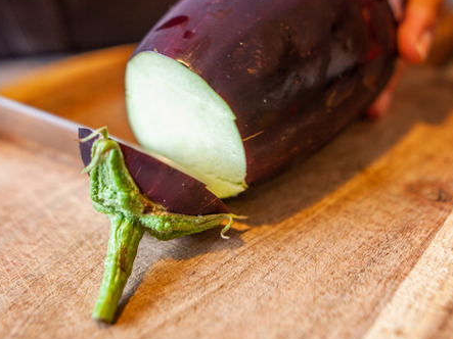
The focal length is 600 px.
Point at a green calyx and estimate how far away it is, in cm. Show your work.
Location: (130, 220)
Edge pixels: (105, 128), (114, 318)
Apparent size = √((114 - 105)² + (318 - 128)²) = 190 px
Physical size ≈ 8.0 cm
Depth = focal length · physical size / apparent size = 600 · 8.0 / 190 = 25.3 cm
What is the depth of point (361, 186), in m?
0.303
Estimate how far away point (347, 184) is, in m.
0.305
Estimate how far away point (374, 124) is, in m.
0.358
